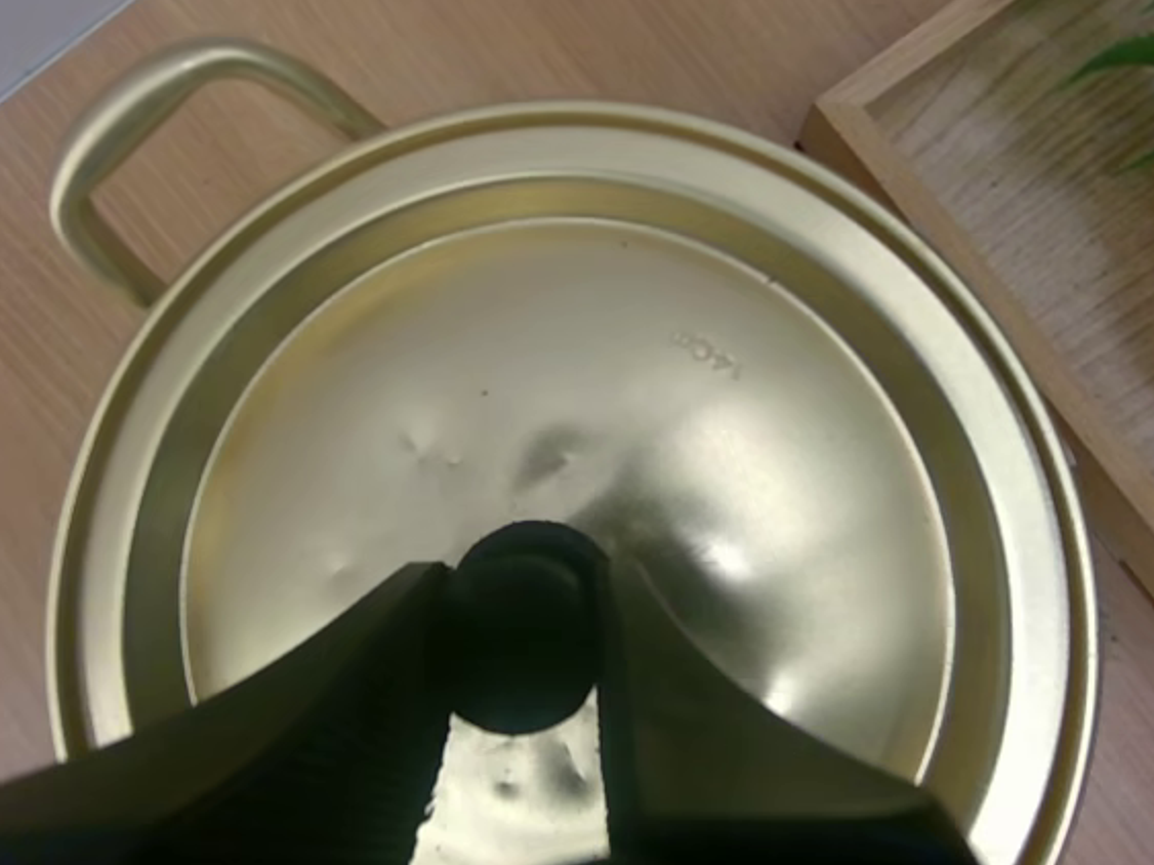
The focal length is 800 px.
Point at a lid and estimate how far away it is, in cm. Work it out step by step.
Position in the image: (624, 324)
Edge pixels: (106, 397), (1081, 531)
Apparent size = √((1081 − 106)² + (531 − 397)²) = 984 px
Actual size ≈ 16.2 cm
Distance = focal length × actual size ÷ apparent size = 800 × 16.2 ÷ 984 = 13.2 cm
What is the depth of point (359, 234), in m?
0.14
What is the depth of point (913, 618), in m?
0.13
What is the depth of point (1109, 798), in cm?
18.9
